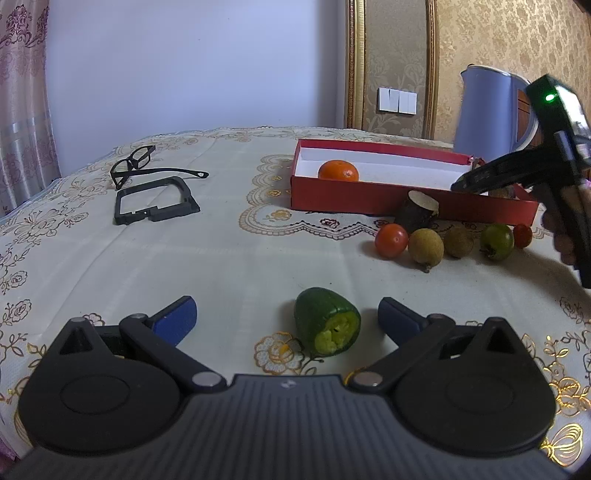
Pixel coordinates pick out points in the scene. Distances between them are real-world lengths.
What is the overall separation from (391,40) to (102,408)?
113.5cm

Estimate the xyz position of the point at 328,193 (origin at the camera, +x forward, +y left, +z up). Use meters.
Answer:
(0.251, -0.037, 0.036)

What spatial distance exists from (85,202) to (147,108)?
0.74 metres

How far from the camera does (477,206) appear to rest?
0.24 m

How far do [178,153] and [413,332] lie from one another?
503mm

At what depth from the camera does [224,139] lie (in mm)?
562

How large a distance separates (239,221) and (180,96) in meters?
0.85

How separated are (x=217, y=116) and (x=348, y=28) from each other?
57.0 cm

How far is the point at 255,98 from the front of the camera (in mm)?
910

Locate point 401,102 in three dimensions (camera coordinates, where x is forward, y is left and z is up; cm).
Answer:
(89.7, -42.8, 49.3)

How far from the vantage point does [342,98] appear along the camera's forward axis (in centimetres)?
89.4

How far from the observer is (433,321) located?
0.09 meters

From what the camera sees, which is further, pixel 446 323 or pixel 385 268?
pixel 385 268

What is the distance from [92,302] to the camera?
0.15 metres

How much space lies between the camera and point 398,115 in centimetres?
92.5

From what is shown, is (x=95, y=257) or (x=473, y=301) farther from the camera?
(x=95, y=257)

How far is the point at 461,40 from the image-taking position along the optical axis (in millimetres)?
823

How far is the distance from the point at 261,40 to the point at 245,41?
58 millimetres

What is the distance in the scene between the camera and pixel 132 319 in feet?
0.29

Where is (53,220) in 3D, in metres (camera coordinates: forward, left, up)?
(0.249, 0.291, 0.016)

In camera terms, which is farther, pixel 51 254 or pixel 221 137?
pixel 221 137

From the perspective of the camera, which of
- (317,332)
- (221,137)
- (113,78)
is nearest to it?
(317,332)

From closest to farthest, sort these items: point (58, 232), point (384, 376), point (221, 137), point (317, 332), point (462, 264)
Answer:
point (384, 376), point (317, 332), point (462, 264), point (58, 232), point (221, 137)
